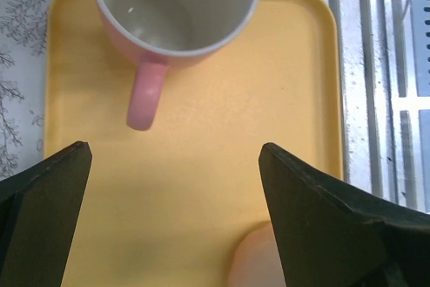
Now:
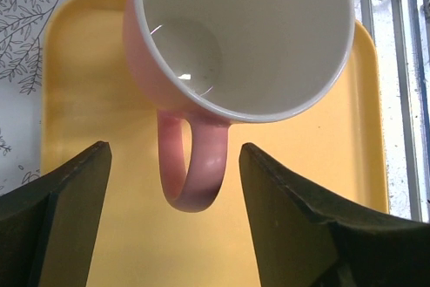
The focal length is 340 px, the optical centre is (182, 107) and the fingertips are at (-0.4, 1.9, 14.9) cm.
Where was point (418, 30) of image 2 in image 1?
[383, 5]
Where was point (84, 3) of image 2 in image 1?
out of view
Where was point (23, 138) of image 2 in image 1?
[33, 89]
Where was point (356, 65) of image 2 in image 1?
[318, 33]
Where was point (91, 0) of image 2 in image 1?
out of view
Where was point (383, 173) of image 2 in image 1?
[340, 129]
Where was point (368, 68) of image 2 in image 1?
[329, 36]
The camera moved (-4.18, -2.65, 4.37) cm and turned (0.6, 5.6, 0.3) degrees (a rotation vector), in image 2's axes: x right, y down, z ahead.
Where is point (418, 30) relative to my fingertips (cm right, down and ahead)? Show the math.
In image 1: (383, 5)
Lens distortion: small
With the camera's turn undone = (383, 5) rotated by (-0.6, -5.6, -0.3) degrees = (339, 13)
Shift in x = 339 - 418 = -79 px
Pixels from centre = 339 - 182 = 157 px
Depth = (focal length × move right - pixels from centre × move ahead) / shift = (340 × (-4.18) - 157 × 4.37) / (-79) = (-1421.2 - 686.09) / (-79) = -2107.29 / (-79) = 26.7 cm
Right of the camera ≈ 18.8 cm
Down from the camera ≈ -6.1 cm
Offset = (right, down, depth) - fingertips = (18.8, -6.1, 26.7) - (-0.4, 1.9, 14.9) = (19.2, -8.0, 11.8) cm
Between the fingers? no
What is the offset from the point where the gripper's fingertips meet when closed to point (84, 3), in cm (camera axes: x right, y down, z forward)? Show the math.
In image 1: out of view, so can't triangulate
Depth by eye ≈ 19.5 cm
Right of the camera = (x - centre x) × depth / focal length = (84 - 182) × 19.5 / 340 = -5.6 cm
Down from the camera = (y - centre y) × depth / focal length = (3 - 107) × 19.5 / 340 = -6.0 cm
Offset = (right, down, depth) - fingertips = (-5.6, -6.0, 19.5) - (-0.4, 1.9, 14.9) = (-5.2, -7.9, 4.6) cm
Between the fingers? no
